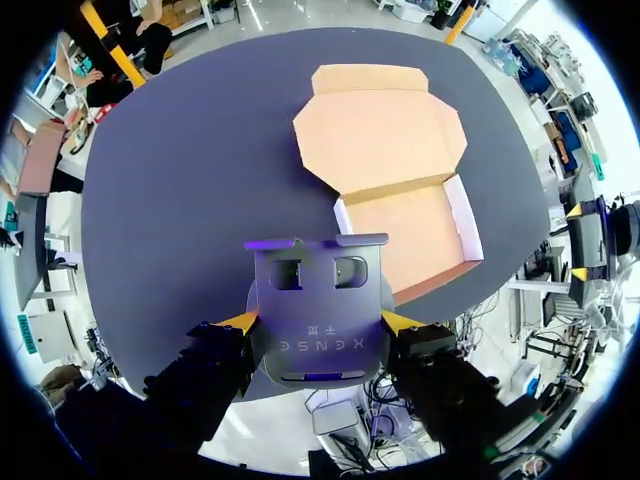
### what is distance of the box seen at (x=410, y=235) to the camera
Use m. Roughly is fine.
about 0.28 m

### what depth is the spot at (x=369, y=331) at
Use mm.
about 89 mm

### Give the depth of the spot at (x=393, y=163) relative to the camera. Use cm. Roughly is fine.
about 24 cm

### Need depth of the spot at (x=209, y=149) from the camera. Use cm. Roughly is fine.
about 27 cm

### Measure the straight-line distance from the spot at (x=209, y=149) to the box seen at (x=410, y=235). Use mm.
about 328 mm

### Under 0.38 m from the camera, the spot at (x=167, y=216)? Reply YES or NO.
YES

